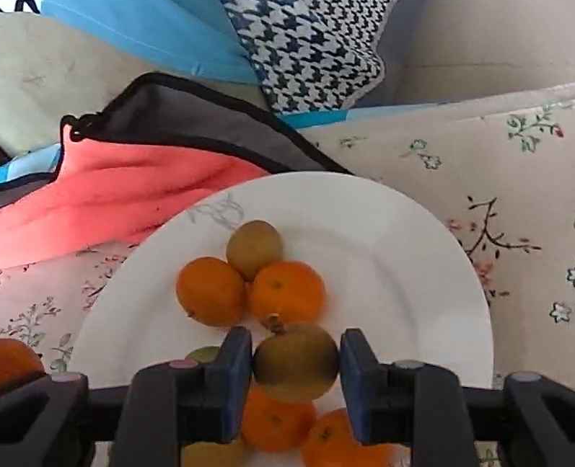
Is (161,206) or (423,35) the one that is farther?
(423,35)

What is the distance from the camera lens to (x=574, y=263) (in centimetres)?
20.8

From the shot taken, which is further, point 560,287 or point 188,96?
point 188,96

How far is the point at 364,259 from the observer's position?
242 millimetres

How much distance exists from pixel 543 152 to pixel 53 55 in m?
0.35

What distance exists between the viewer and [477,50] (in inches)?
31.18

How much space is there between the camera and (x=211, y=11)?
336mm

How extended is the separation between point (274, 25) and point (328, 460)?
1.079 feet

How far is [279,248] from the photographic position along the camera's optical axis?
251 millimetres

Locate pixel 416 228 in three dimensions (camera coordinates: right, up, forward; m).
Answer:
(0.057, 0.002, 0.233)

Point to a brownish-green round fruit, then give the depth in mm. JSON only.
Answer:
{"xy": [297, 362], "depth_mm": 135}

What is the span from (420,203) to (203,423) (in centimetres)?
19.2

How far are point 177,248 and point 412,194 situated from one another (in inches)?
4.96

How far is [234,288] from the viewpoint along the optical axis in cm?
23.7

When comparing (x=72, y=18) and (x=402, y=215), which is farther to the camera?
(x=72, y=18)

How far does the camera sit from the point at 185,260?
0.28 meters

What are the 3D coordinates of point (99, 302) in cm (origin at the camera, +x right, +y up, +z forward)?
(-10.2, -3.8, 27.9)

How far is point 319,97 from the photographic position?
473 millimetres

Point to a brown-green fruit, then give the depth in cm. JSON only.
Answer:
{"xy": [255, 249], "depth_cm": 24.5}
